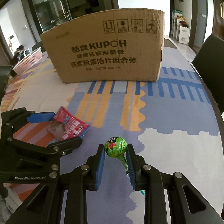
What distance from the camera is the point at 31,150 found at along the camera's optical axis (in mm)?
78

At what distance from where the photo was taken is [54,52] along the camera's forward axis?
173 mm

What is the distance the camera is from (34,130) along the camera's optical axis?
0.186 m

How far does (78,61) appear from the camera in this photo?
0.191 metres

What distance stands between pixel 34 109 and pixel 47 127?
9.4 centimetres

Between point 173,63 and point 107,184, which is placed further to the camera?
point 173,63

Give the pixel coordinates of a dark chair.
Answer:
(220,69)

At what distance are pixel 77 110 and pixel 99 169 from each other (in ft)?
0.458

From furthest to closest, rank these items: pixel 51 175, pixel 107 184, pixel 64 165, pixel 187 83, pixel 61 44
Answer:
pixel 187 83 > pixel 61 44 > pixel 64 165 > pixel 107 184 > pixel 51 175

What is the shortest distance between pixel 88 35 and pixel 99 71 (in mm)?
80

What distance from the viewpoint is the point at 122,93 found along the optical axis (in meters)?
0.202

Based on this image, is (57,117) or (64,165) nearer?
(64,165)

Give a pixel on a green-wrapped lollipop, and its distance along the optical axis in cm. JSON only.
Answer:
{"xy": [115, 147], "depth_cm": 10.5}

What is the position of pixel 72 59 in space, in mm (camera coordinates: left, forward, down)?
(80, 187, -108)

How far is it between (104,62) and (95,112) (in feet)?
0.315

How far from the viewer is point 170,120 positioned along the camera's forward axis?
0.504 ft

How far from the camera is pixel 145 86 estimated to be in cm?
20.5

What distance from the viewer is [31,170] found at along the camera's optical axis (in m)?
0.065

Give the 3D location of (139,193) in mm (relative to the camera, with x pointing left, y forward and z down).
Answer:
(-33, 101, 101)

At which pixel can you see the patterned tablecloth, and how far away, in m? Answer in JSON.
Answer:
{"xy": [174, 120], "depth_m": 0.152}

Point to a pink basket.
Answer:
(27, 60)
